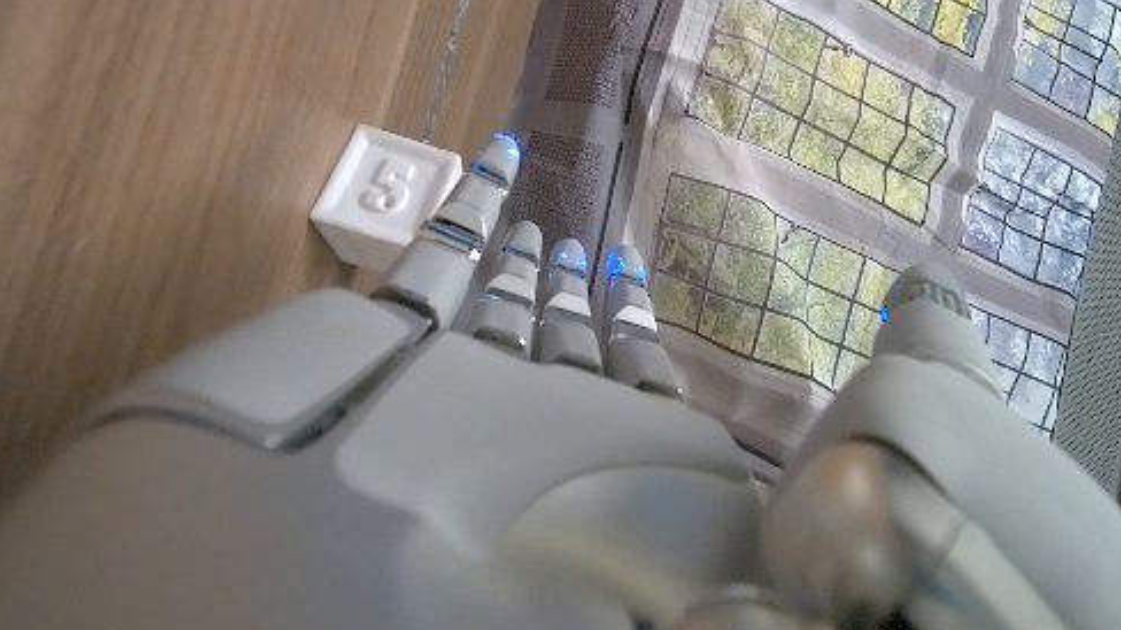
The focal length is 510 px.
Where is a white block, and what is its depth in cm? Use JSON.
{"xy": [396, 173], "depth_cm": 25.8}
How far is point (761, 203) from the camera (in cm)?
58.7
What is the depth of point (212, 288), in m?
0.19
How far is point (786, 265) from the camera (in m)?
0.59
